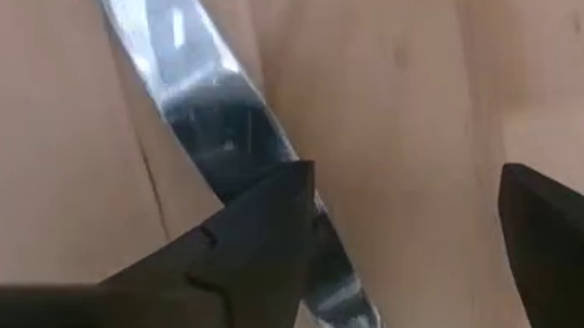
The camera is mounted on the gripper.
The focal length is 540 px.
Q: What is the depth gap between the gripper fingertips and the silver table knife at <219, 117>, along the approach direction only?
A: Approximately 0.4 inches.
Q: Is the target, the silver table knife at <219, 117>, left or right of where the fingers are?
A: Looks like left.
